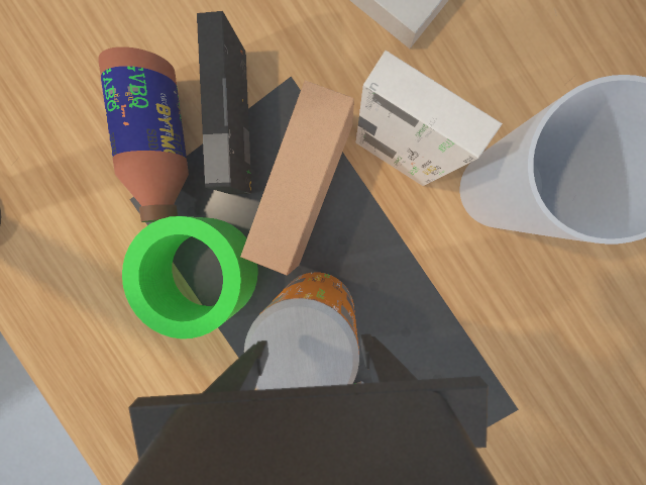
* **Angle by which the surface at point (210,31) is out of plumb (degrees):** 90
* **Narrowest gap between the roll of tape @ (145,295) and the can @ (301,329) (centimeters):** 2.9
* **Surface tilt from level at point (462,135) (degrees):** 0
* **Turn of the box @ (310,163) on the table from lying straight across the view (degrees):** 69
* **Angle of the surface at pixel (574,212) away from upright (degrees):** 4
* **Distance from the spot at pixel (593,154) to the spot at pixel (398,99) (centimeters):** 16.2
